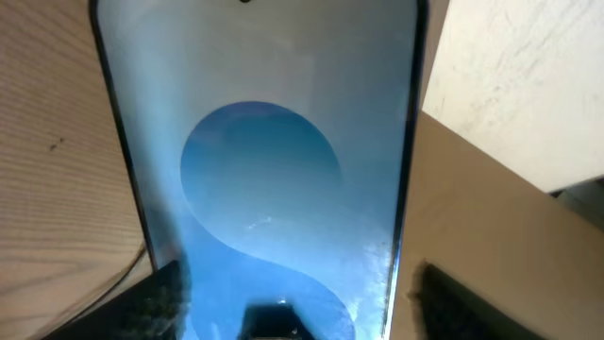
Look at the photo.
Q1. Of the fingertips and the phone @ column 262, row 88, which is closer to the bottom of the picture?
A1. the fingertips

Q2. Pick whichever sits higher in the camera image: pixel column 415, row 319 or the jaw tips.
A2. the jaw tips

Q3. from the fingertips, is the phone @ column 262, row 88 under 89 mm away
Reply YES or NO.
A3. YES

